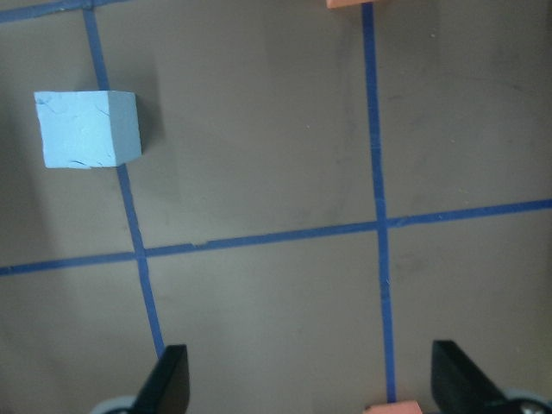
(1) How far off is the point at (125, 57) from whoever took this picture in centimeters? Roughly is fine.
Solution: 36cm
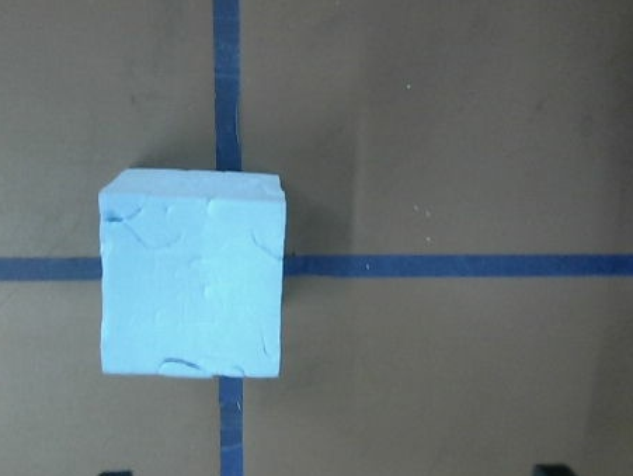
(2) How far off is the point at (378, 135) from whoever took this picture in centimeters? Roughly is fine.
Solution: 26cm
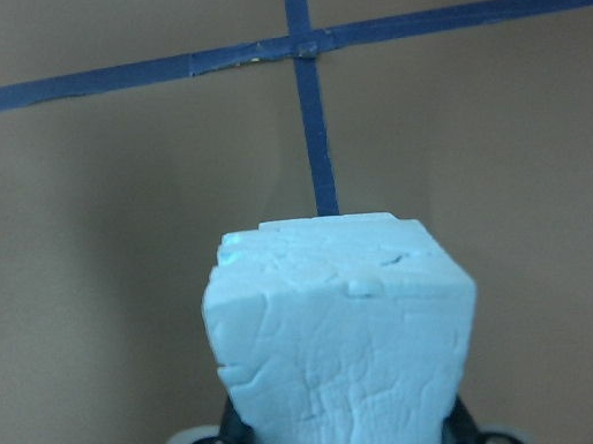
(3) How far off is the point at (395, 224) from whoever took this picture in centimeters? Roughly is fine.
Solution: 17cm
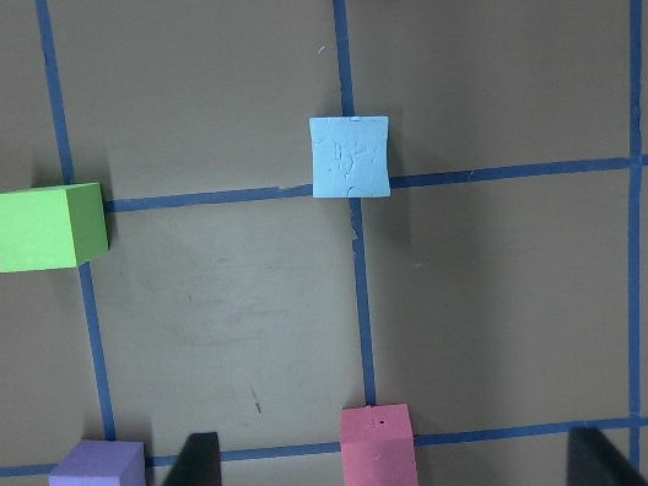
(4) How far off is the point at (50, 203) from whoever took this picture in centimeters? Roughly is fine.
Solution: 45cm
